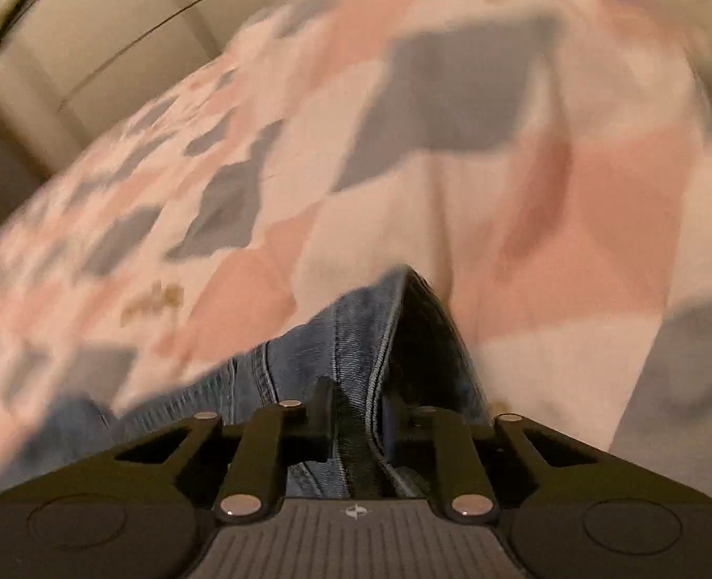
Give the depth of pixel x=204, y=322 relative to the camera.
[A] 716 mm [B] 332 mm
B
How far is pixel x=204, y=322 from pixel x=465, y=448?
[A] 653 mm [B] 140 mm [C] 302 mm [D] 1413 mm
C
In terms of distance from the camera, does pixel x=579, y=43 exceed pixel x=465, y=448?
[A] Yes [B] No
A
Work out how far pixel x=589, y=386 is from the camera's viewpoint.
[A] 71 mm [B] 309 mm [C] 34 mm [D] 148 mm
D
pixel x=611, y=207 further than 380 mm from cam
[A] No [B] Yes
A
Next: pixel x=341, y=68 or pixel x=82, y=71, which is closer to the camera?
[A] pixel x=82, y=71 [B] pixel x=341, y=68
B
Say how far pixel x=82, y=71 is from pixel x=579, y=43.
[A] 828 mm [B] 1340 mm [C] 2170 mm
C
